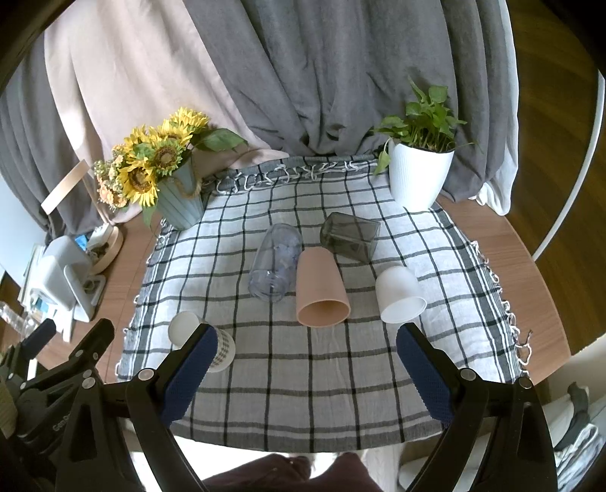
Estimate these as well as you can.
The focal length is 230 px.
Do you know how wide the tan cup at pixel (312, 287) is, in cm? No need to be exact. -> Somewhere near 7 centimeters.
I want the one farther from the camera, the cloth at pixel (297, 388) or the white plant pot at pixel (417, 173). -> The white plant pot sits farther back.
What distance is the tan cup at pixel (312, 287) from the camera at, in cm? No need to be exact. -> Close to 31 centimeters.
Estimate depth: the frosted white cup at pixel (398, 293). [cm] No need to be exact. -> Maybe 29 centimeters.
